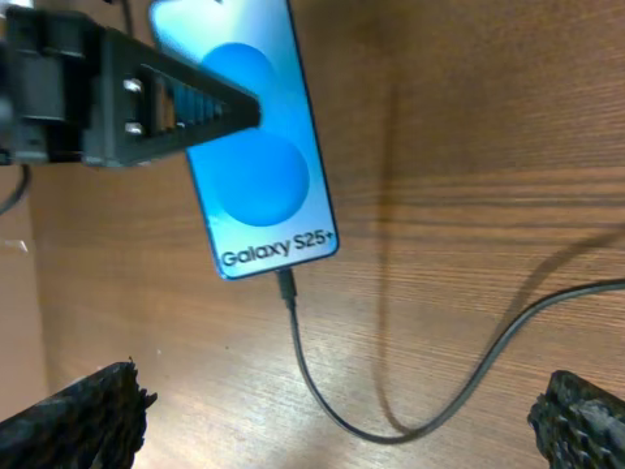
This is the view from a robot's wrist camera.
Q: fingers to the phone how far
1) 0.173 m 2) 0.105 m
A: 1
